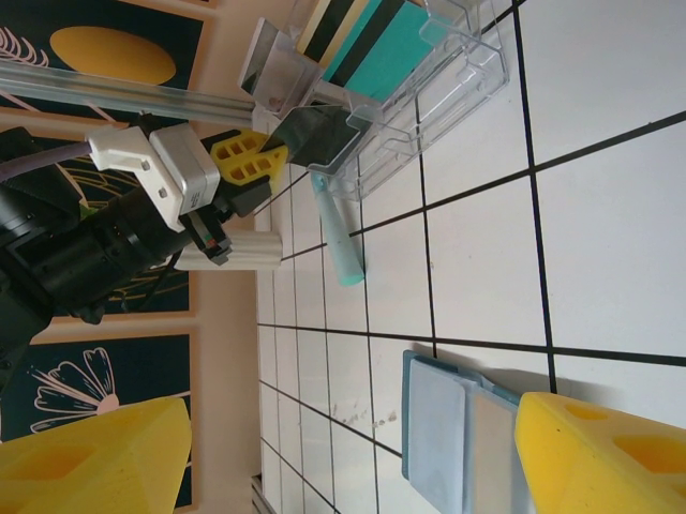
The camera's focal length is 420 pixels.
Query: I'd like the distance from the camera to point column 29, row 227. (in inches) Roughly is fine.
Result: About 11 in
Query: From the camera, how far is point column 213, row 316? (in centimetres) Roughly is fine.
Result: About 80 cm
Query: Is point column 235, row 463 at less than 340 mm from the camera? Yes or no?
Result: No
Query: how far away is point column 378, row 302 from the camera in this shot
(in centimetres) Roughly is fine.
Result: About 39 cm
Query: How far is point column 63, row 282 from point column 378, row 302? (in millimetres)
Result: About 251 mm
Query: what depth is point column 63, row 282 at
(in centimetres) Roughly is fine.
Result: About 31 cm
